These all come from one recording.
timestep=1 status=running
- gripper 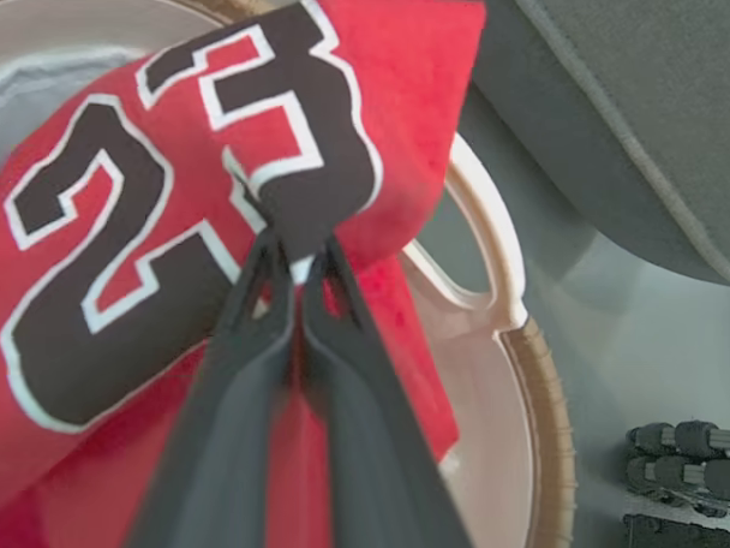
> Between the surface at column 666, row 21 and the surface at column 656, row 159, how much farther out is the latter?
5.7 cm
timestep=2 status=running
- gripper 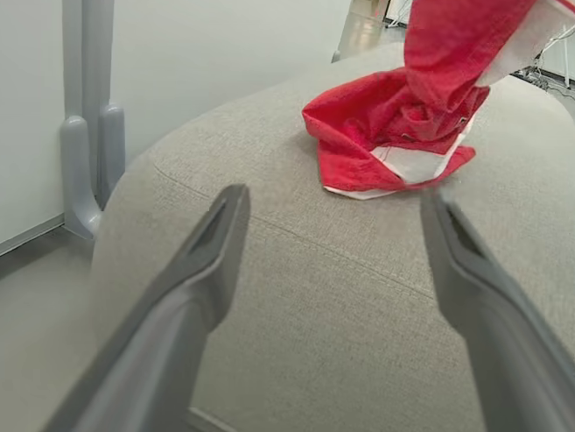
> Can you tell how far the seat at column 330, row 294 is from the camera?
33.0 cm
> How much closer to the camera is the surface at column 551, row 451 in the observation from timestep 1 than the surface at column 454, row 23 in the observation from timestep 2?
8.0 cm
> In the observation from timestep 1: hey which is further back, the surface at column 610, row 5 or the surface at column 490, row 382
the surface at column 610, row 5
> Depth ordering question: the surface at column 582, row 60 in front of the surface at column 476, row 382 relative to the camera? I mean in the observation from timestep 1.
no
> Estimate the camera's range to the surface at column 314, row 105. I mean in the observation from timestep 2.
38.8 cm
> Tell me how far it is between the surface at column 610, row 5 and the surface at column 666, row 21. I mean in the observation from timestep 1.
2.5 cm
